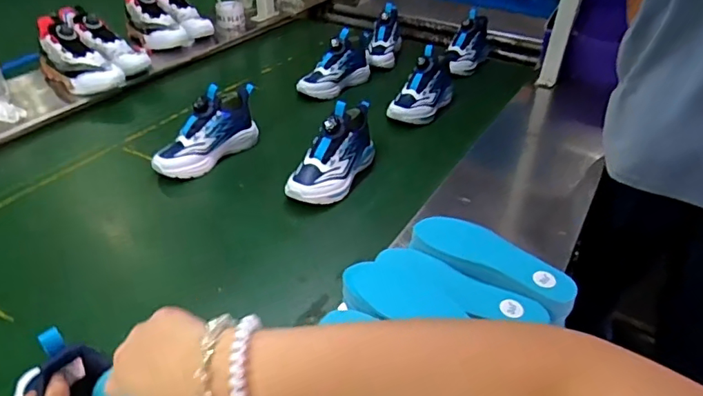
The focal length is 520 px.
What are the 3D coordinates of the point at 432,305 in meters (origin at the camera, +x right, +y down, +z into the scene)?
(0.087, 0.117, 0.563)

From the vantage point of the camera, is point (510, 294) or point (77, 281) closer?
point (510, 294)

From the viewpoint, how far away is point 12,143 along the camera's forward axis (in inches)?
41.56

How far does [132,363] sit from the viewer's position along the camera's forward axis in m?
0.349

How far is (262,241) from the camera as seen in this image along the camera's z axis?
81.5 centimetres

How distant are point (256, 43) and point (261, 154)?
0.676m

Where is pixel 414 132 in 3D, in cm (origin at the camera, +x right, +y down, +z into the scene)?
(13.0, -13.7, 108.7)

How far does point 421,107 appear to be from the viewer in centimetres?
109.5

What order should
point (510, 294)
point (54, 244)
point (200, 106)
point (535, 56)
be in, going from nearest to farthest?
point (510, 294)
point (54, 244)
point (200, 106)
point (535, 56)

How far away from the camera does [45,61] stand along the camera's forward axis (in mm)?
1147

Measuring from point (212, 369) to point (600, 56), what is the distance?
45.59 inches

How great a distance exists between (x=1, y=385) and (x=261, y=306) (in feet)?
1.016

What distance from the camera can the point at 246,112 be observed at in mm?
1000

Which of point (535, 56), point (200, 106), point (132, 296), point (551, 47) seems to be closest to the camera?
point (132, 296)

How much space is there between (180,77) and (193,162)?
18.57 inches

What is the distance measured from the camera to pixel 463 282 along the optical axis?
0.622m

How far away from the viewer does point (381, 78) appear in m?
1.321

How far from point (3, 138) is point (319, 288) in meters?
0.741

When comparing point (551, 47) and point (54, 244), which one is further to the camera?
point (551, 47)

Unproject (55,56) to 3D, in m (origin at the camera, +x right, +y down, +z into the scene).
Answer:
(-0.636, -0.303, 1.112)

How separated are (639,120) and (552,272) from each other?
32.7cm

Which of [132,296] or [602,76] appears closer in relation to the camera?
[132,296]

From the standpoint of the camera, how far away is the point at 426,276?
0.626 meters
